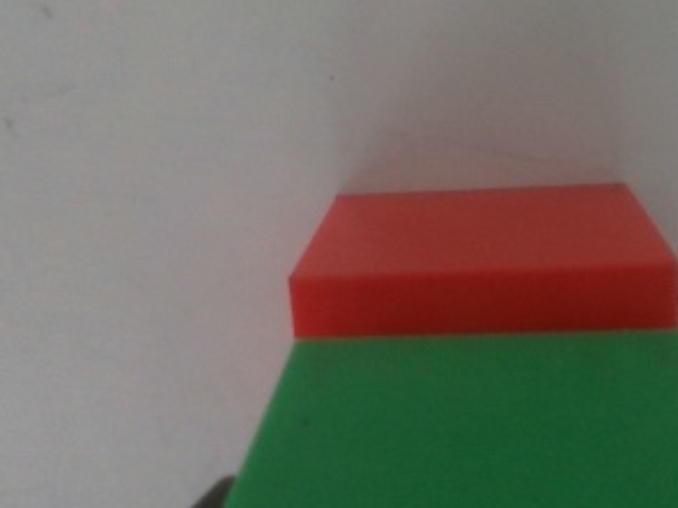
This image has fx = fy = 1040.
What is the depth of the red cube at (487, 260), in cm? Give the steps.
Physical size ≈ 5.2 cm
Endpoints: (296, 266), (675, 255)
Size in pixels = √((675 − 296)² + (266 − 255)²) = 379 px
Depth = focal length × physical size ÷ size in pixels = 1040 × 5.2 ÷ 379 = 14.3 cm
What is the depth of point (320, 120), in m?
0.17
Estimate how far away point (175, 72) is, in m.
0.17
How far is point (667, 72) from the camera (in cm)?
17.0
